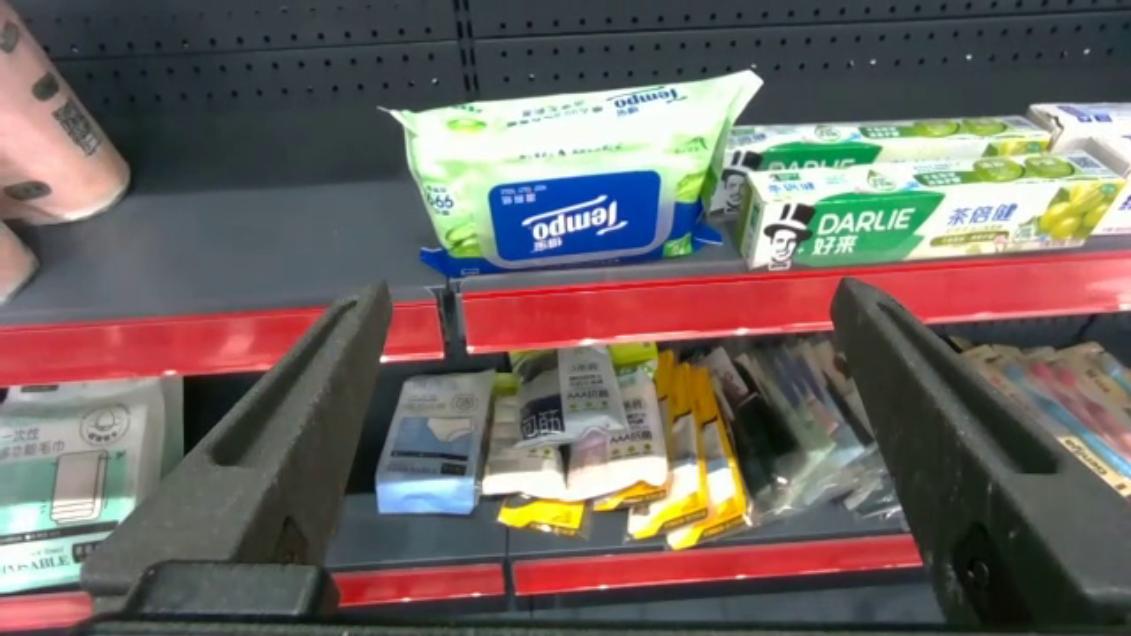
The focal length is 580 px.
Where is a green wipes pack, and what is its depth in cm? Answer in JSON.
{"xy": [562, 177], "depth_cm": 32.3}
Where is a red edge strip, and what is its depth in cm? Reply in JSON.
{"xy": [873, 553], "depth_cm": 87.7}
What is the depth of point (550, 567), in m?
0.724
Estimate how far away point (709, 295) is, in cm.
38.7
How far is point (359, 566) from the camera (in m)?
0.685
